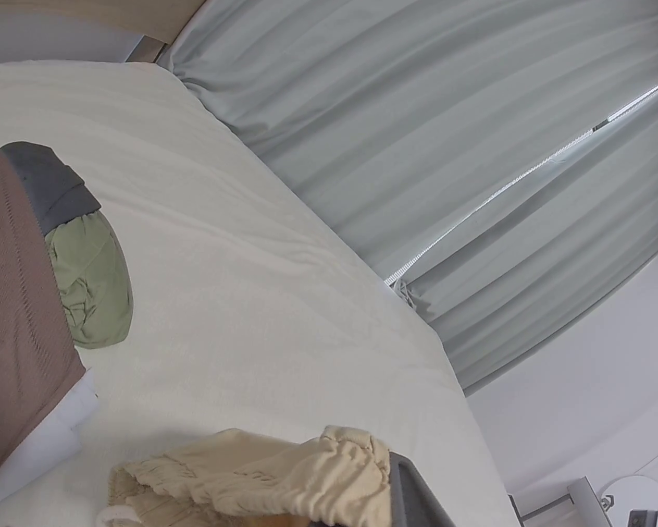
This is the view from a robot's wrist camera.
Looking at the spot at pixel (571, 368) and the spot at pixel (230, 404), what sits nearer the lens is the spot at pixel (230, 404).
From where the picture was taken, the spot at pixel (234, 415) is about 272 mm away.
A string stretched from the spot at pixel (179, 298) to the spot at pixel (493, 376) would measure 2252 mm.
From the viewpoint of this photo, the spot at pixel (179, 298) is 335 mm away.
The picture puts the spot at pixel (386, 368) at a depth of 661 mm.
The estimated distance from the spot at pixel (550, 446) to the spot at pixel (230, 404) is 2279 mm.
Looking through the camera, the spot at pixel (550, 446) is about 1247 mm away.
